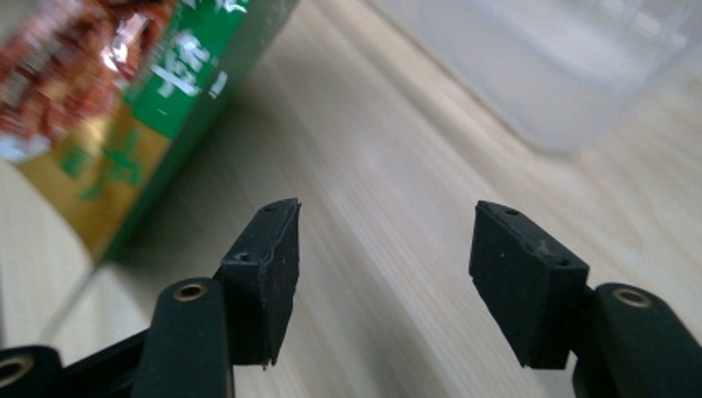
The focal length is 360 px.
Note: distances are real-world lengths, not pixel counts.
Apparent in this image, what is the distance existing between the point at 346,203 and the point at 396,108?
63mm

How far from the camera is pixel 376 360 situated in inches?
5.12

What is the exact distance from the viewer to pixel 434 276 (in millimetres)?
145

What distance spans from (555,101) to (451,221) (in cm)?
9.5

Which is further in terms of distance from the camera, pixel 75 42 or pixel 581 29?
pixel 581 29

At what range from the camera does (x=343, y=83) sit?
0.20m

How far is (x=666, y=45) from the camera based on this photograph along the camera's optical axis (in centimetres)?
21.1

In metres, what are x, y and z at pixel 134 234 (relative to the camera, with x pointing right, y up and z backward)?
(-0.095, -0.016, -0.158)

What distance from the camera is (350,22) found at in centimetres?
23.1

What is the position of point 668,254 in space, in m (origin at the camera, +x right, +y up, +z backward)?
(0.131, -0.023, -0.147)

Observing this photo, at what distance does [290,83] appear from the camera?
20.4 cm

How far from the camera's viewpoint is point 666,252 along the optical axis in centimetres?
14.7

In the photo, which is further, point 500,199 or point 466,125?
point 466,125

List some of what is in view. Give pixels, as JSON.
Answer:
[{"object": "packet", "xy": [125, 92]}]

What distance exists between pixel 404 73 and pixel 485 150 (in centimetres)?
6.6

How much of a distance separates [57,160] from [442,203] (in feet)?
0.59

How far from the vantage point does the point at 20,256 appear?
0.15 m
